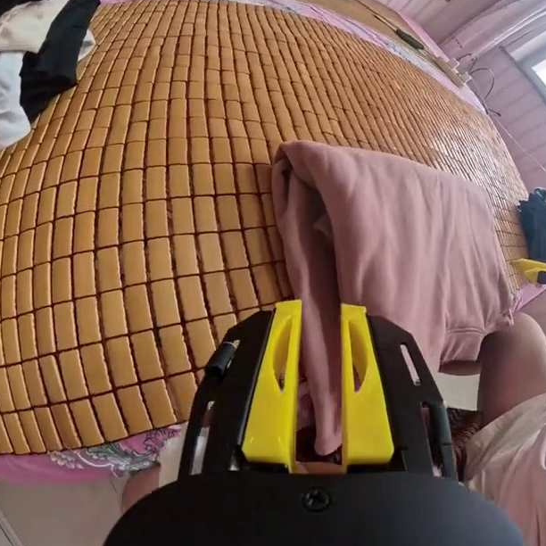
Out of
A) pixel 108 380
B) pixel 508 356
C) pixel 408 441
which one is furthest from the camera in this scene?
pixel 508 356

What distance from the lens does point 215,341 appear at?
0.666ft

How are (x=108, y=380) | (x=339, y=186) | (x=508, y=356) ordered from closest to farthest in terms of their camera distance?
(x=108, y=380)
(x=339, y=186)
(x=508, y=356)

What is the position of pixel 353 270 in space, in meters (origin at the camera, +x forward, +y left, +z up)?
(0.225, -0.074, 0.003)

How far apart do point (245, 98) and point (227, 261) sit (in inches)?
9.11

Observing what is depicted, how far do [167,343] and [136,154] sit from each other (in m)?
0.184

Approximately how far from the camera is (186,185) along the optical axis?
0.767 ft

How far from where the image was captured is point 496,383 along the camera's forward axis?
32.2 cm

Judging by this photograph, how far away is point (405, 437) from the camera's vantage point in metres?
0.053

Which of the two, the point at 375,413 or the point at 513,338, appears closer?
the point at 375,413

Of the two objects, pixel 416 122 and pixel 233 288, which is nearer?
pixel 233 288

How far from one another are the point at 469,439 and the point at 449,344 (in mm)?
179

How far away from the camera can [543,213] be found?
47.4 centimetres

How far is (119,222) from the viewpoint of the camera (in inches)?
8.20

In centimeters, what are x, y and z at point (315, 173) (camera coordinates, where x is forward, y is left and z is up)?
(23.4, -3.8, 9.7)

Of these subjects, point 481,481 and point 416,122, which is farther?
point 416,122

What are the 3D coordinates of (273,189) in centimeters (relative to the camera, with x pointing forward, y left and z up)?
(26.1, 0.2, 8.7)

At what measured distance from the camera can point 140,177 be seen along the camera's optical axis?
22.1cm

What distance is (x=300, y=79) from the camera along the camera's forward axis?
1.147 feet

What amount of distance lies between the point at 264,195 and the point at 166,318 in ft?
0.496

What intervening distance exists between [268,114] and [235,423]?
1.124 ft

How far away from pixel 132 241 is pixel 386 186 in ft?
0.841

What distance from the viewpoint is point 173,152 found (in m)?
0.239
